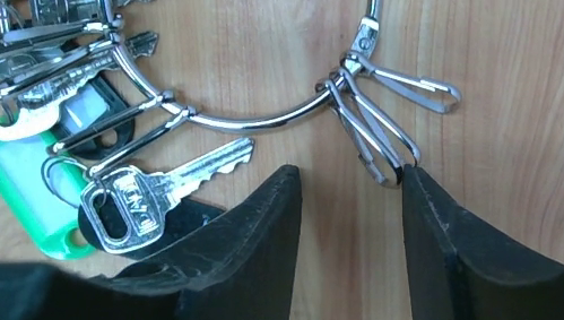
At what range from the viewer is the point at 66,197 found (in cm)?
15.8

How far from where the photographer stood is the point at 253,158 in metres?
0.155

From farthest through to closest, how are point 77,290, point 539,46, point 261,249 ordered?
point 539,46, point 261,249, point 77,290

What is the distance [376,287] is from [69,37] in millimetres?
121

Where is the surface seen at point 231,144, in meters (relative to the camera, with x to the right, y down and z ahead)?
(-0.015, -0.005, 0.154)

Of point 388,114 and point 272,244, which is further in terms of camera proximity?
point 388,114

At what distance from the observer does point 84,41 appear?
0.154 m

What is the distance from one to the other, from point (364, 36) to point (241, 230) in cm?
7.4

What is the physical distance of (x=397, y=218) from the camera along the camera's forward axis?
15.3cm

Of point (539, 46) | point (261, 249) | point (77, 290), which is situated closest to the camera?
point (77, 290)

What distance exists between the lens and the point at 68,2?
0.151 m

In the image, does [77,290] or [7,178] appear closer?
[77,290]

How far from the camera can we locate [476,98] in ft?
0.480

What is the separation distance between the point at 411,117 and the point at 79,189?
10.4cm

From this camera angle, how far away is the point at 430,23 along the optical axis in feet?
0.476

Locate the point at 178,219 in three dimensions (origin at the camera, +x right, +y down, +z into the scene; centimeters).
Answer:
(-3.1, 1.8, 15.6)

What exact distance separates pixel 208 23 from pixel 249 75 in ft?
0.066

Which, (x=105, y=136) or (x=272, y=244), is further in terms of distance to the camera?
(x=105, y=136)

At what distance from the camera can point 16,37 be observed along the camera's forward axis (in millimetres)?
151

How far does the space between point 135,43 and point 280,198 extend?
7.1 centimetres

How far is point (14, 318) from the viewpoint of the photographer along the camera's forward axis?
0.119 ft

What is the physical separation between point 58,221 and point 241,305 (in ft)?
0.330

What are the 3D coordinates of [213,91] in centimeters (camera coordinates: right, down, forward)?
(-2.1, -2.2, 15.3)
